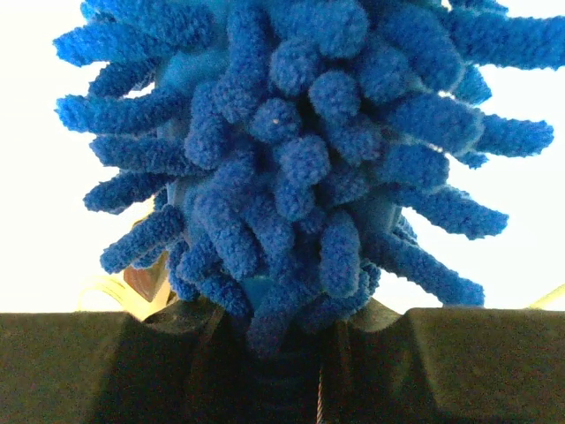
Query: What distance separates the point at <109, 299> from the camera? Reply in plain English.
Result: The point at <109, 299> sits about 0.329 m away.
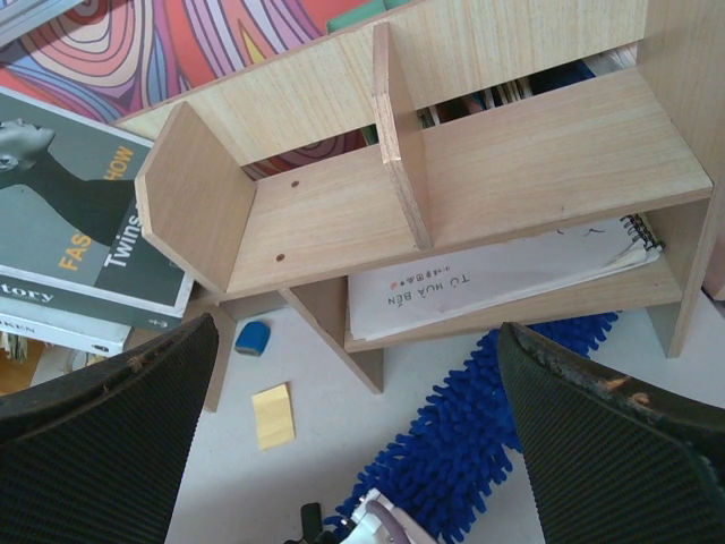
Query: What distance separates the point at <651, 423> from the camera? Reply in plain English.
Result: The point at <651, 423> sits about 0.073 m away.
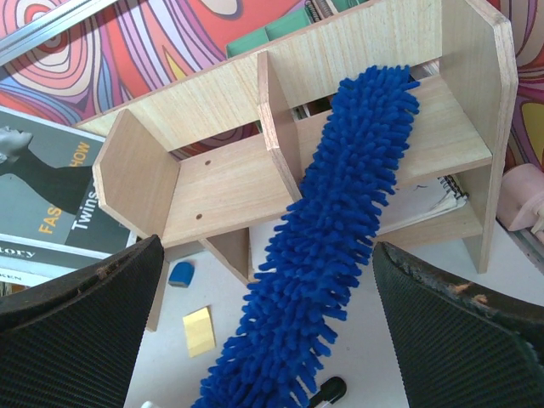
Query: What distance separates the point at <485, 80> from the camera? Reply in plain English.
Result: The point at <485, 80> sits about 0.280 m away.
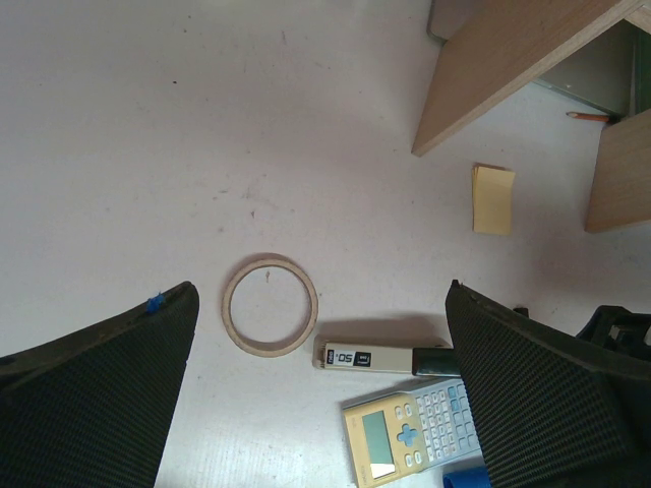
Query: What distance separates the point at <488, 470> from the camera? Reply in plain English.
Result: The point at <488, 470> sits about 0.109 m away.
